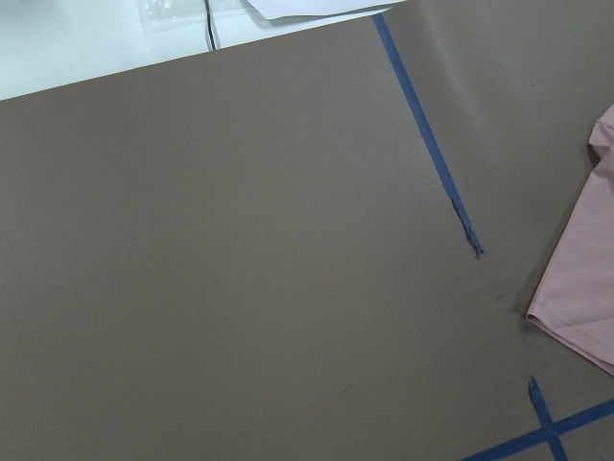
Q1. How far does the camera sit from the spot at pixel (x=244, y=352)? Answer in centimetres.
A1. 35 centimetres.

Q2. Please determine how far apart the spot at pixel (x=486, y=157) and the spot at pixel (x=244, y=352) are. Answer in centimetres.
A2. My estimate is 27 centimetres.

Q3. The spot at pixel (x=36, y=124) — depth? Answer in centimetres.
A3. It's 39 centimetres away.

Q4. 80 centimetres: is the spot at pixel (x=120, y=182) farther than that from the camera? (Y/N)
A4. N.

